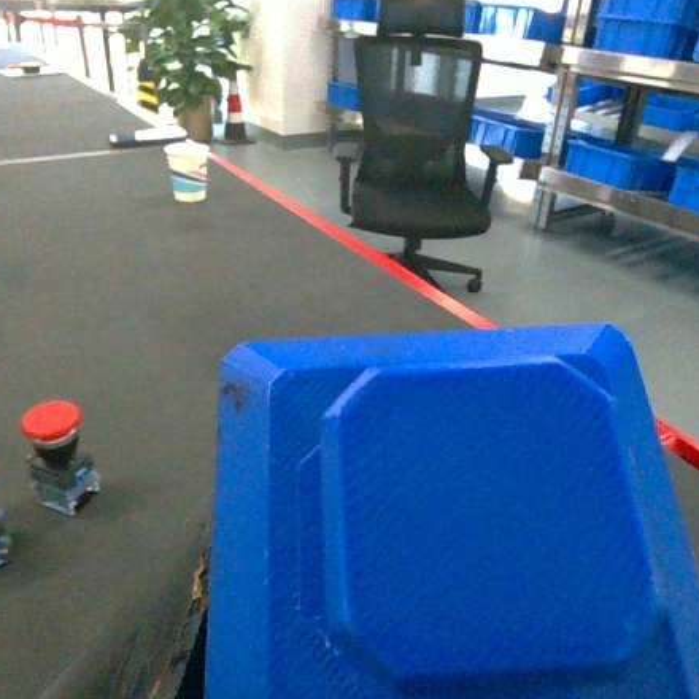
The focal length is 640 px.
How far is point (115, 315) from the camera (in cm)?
74.2
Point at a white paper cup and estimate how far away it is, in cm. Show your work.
Pixel: (191, 170)
Edge pixels: (186, 140), (186, 202)
Apparent size = 202 - 140 = 62 px
Actual size ≈ 10.4 cm
Depth = focal length × actual size / apparent size = 640 × 10.4 / 62 = 107.4 cm
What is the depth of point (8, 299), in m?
0.764
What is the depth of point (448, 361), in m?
0.064
